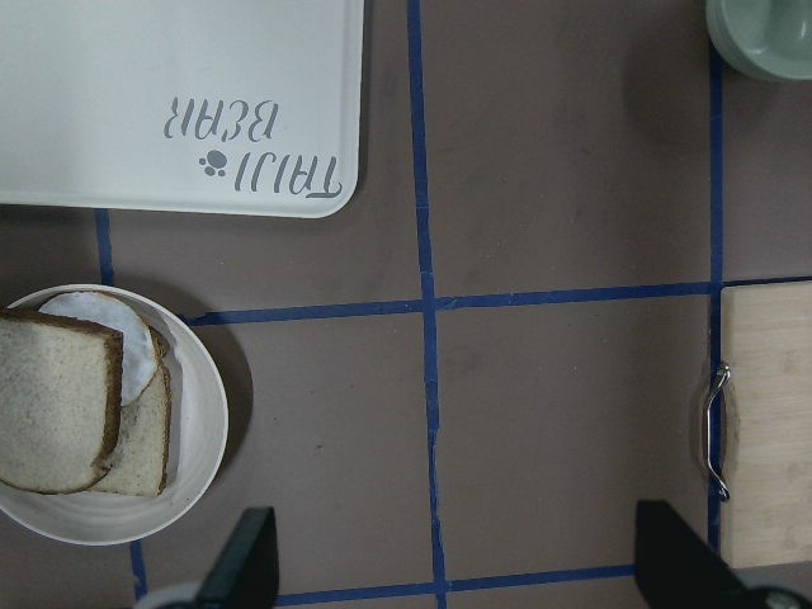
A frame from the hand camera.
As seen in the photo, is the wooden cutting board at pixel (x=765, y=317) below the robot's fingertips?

no

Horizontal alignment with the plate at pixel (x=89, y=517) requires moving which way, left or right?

left

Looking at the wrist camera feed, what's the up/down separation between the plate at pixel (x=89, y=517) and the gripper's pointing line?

down by 14.1 centimetres

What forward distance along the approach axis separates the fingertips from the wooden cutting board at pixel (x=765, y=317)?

~31.5 centimetres

